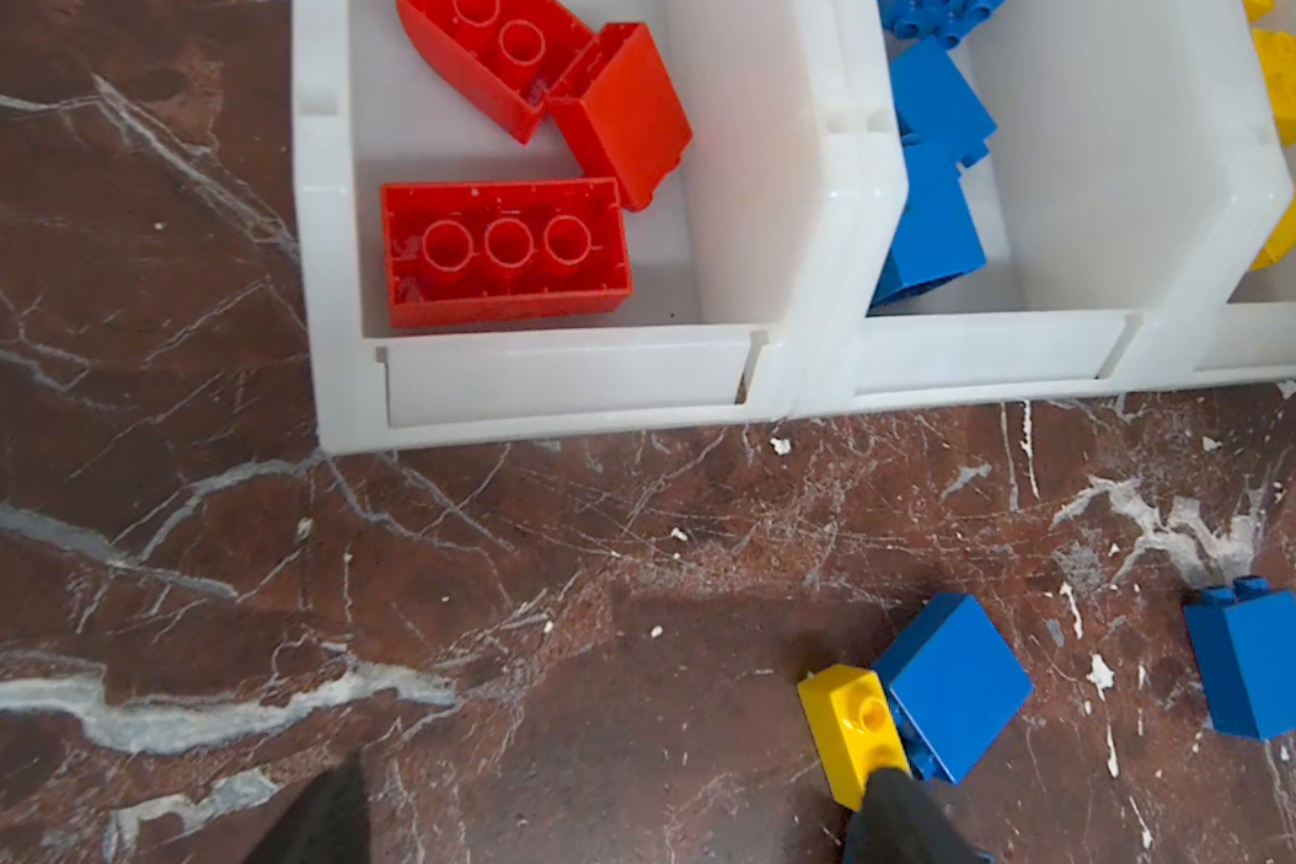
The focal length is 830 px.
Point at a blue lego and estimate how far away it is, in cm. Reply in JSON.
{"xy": [1259, 672], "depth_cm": 26.4}
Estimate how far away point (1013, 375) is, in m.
0.240
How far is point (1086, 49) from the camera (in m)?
0.259
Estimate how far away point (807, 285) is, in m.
0.197
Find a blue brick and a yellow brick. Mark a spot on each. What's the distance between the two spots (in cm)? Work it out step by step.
Blue brick: pixel (956, 682), depth ≈ 23.4 cm
Yellow brick: pixel (841, 698), depth ≈ 22.1 cm
Offset in the image plane ≈ 3.6 cm
Depth offset = 23.4 - 22.1 = 1.3 cm
Total distance = sqrt(offset in the image plane^2 + depth offset^2) = sqrt(3.6^2 + 1.3^2) = 3.8 cm
